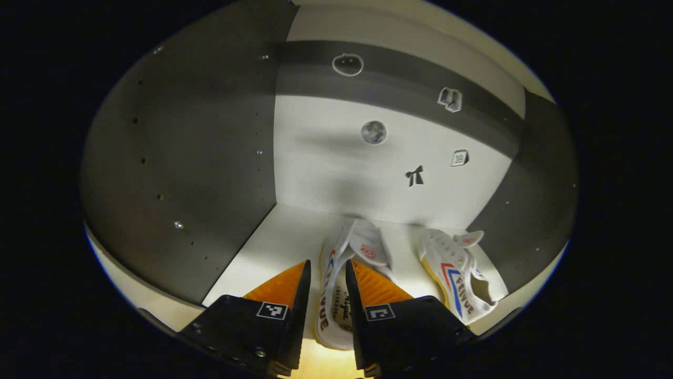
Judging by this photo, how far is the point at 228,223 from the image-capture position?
6.45 inches

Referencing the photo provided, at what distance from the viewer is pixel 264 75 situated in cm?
14.9

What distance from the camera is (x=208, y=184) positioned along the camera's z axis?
0.121 metres

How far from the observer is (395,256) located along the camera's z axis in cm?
24.4

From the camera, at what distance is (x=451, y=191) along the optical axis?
25.9 centimetres

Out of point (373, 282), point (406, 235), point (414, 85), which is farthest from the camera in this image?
point (406, 235)

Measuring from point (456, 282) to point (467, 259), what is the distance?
3.5 centimetres

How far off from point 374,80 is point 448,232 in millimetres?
359

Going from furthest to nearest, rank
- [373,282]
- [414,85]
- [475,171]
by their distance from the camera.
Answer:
[475,171]
[414,85]
[373,282]

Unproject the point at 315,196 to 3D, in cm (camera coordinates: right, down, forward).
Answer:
(-3.8, 0.8, 31.5)

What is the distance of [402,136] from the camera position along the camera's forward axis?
0.708 ft

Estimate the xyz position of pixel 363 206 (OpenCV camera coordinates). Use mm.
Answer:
(52, 29, 313)

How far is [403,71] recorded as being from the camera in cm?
14.5

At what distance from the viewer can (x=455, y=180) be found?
0.797ft

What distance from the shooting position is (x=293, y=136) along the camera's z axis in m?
0.241

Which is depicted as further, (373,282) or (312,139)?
(312,139)

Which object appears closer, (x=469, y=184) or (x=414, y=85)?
(x=414, y=85)

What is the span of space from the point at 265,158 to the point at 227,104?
133mm

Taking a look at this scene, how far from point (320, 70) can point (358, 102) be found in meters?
0.074

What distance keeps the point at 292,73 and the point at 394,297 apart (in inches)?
11.37

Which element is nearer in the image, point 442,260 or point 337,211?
point 442,260

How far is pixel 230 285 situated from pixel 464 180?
1.313 feet

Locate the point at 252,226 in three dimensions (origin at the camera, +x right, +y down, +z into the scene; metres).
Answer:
(-0.131, 0.060, 0.237)
